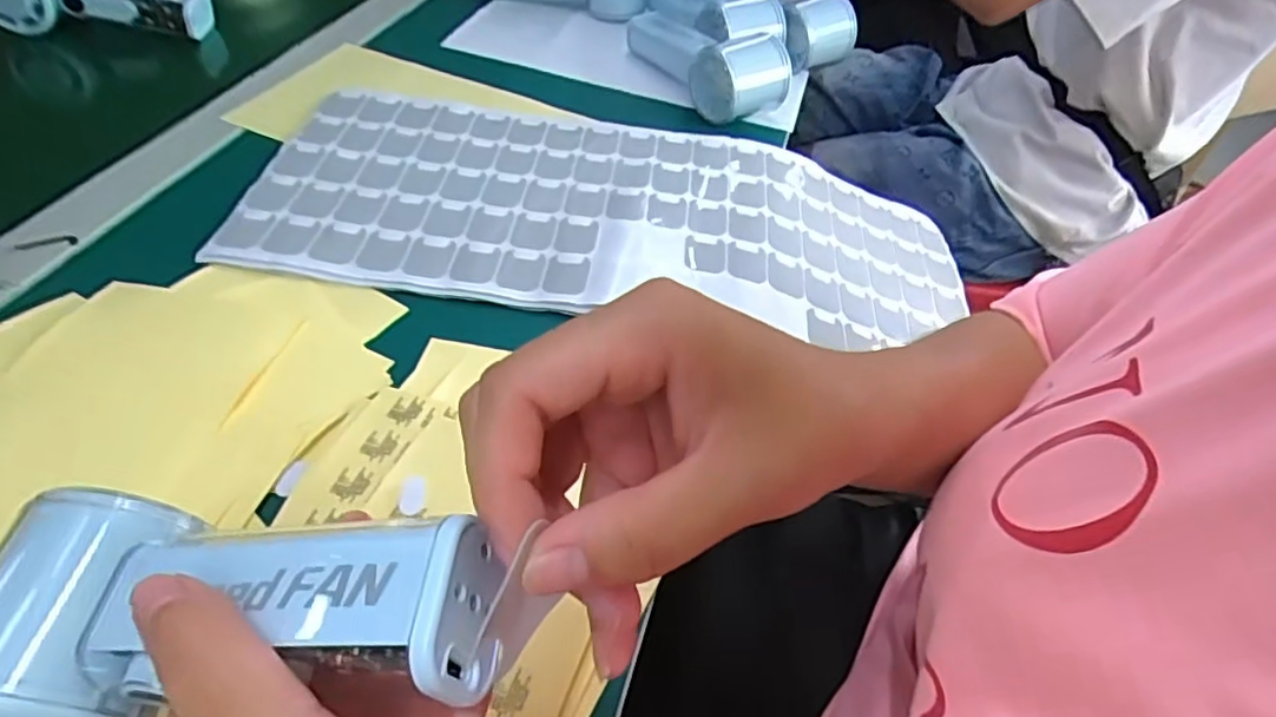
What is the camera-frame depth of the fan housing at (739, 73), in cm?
54.8
